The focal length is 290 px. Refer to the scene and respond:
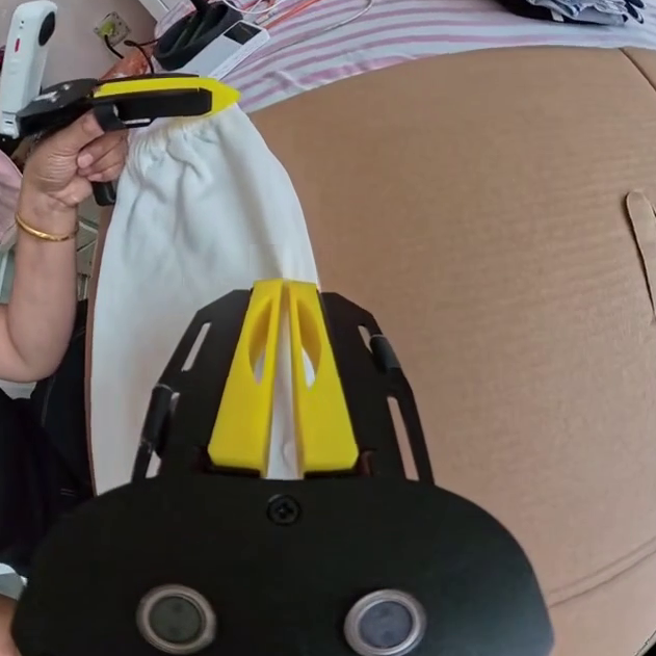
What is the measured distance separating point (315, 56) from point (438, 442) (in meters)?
0.55

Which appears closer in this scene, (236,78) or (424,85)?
(424,85)

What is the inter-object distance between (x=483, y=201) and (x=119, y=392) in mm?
488

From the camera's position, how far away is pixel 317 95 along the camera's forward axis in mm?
323

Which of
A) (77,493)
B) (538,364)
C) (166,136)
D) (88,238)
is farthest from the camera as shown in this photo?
(88,238)

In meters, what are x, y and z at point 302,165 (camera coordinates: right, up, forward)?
(-0.026, 0.192, 0.312)

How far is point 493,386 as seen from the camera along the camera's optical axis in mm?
235

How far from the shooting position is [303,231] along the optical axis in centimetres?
28.2

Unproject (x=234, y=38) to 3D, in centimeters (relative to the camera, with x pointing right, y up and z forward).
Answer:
(-16.5, 57.6, 38.0)

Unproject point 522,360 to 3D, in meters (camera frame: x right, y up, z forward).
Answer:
(0.170, -0.032, 0.230)

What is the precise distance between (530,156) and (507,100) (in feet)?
0.29

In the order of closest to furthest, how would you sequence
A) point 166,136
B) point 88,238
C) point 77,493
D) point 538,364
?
1. point 538,364
2. point 166,136
3. point 77,493
4. point 88,238

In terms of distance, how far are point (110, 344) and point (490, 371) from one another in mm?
449

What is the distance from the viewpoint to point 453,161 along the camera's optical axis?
0.27m

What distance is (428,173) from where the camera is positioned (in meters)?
0.27

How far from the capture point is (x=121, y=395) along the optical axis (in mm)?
324

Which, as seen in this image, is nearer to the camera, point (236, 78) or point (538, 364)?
point (538, 364)

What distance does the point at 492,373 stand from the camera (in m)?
0.24

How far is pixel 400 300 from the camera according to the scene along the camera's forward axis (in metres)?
0.27

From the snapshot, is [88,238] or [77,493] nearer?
[77,493]

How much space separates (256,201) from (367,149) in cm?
14.2

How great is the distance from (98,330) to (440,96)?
55.5cm

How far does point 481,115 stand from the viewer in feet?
0.85
